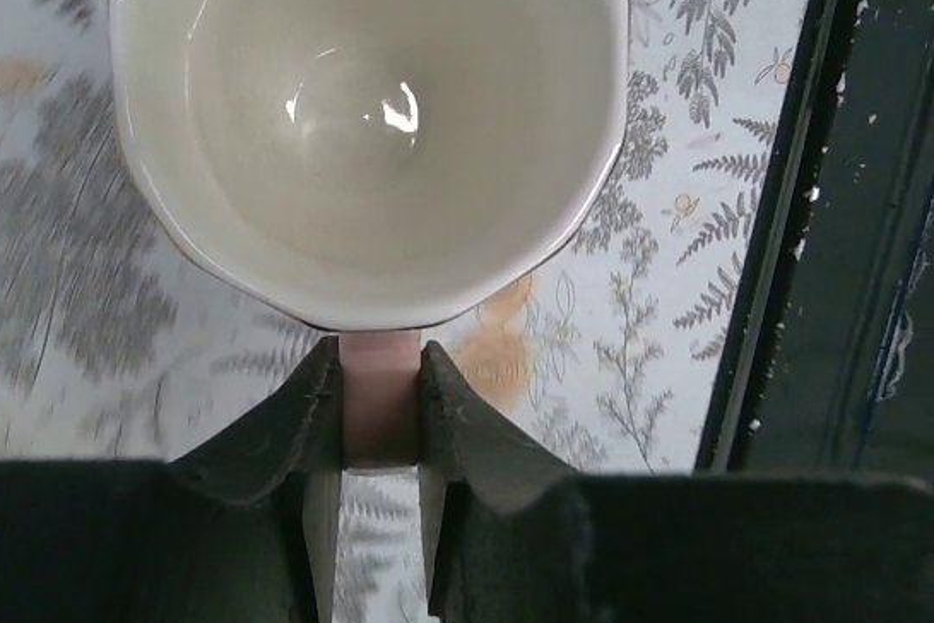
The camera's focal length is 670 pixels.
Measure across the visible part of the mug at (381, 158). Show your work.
Actual size ≈ 7.9 cm
Opposite edges: (124, 158), (614, 158)
Size in pixels = 614 - 124 = 490 px
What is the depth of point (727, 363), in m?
0.317
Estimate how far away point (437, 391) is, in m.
0.110
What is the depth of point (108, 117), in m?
0.259
